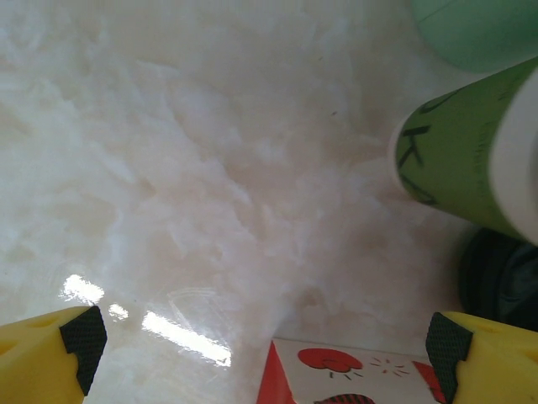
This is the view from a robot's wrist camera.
> Which one is less far from the gripper tips: the green cup located at column 464, row 151 or the mint-green container located at column 482, row 35?
closer: the green cup
